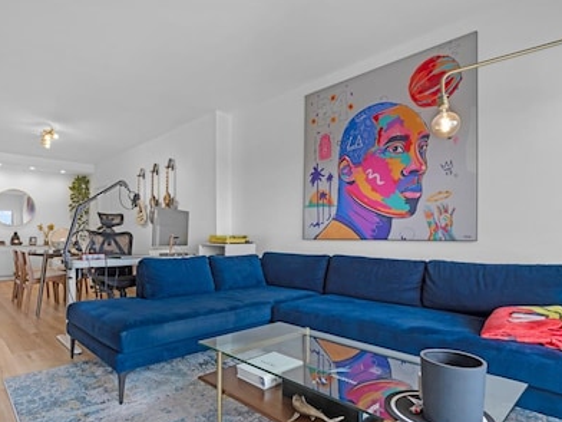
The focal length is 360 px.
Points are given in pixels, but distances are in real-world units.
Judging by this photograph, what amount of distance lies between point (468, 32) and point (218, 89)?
2340mm

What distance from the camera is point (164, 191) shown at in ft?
18.1

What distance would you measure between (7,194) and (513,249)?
8425mm

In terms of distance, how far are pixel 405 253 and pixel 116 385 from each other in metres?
2.48

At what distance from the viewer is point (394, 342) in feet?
7.18

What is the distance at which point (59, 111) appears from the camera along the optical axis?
4449 mm

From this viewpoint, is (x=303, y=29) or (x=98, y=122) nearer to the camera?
(x=303, y=29)

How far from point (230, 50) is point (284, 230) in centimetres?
189

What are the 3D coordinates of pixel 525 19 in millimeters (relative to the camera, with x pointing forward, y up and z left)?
(2776, 1276, -1624)

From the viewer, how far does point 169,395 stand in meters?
1.97

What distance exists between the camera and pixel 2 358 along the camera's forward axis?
2446 millimetres

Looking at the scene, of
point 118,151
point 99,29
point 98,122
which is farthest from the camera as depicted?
point 118,151

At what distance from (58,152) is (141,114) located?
2984mm

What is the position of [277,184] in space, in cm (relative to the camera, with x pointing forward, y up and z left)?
(419, 29, 7)

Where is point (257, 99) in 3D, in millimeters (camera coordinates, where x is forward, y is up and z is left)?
(4397, 1306, 319)

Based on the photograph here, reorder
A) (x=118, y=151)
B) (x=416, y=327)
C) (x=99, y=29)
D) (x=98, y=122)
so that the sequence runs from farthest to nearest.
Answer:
(x=118, y=151) > (x=98, y=122) > (x=99, y=29) > (x=416, y=327)

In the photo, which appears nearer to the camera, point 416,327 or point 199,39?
point 416,327

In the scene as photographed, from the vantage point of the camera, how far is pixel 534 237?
2.63 metres

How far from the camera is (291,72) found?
12.2 feet

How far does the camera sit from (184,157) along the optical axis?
5.17 metres

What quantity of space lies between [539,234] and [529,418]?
1.18 meters

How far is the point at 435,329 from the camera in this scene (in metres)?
2.11

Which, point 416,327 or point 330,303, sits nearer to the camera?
point 416,327
